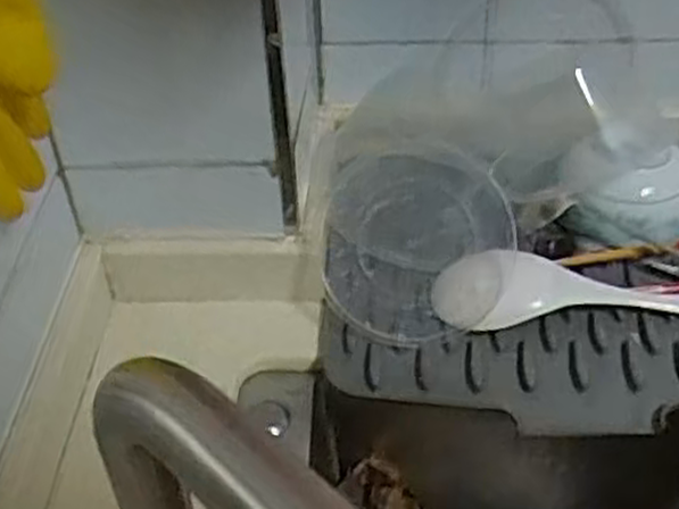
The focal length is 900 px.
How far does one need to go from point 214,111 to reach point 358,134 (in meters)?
0.200

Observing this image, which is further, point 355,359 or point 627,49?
point 627,49

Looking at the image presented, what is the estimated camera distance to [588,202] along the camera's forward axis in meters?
0.701

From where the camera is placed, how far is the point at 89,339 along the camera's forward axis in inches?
25.49

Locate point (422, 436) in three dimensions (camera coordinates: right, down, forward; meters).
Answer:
(0.068, 0.149, 0.735)

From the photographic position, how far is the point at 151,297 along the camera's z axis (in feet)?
2.295

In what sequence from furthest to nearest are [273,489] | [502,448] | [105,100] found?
1. [502,448]
2. [105,100]
3. [273,489]

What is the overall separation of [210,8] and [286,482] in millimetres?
412

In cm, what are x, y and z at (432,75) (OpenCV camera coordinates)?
(8.0, -15.3, 77.1)

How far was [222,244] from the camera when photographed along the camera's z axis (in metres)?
0.674

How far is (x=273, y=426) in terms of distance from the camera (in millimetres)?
643

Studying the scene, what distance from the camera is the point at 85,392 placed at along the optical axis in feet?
2.120

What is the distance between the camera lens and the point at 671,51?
0.765m

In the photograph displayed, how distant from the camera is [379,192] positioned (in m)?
0.654

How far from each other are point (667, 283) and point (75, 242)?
444mm

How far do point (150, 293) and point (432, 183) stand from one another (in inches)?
9.18

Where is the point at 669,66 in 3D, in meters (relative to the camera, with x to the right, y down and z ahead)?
(0.280, -0.160, 0.767)

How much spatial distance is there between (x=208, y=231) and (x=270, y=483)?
1.563ft

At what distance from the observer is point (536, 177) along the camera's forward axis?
790 millimetres

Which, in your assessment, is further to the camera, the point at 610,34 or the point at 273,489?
the point at 610,34

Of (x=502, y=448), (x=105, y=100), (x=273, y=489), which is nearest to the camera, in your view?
(x=273, y=489)

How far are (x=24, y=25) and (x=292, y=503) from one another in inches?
11.21

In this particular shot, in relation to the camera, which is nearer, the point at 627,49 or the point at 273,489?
the point at 273,489
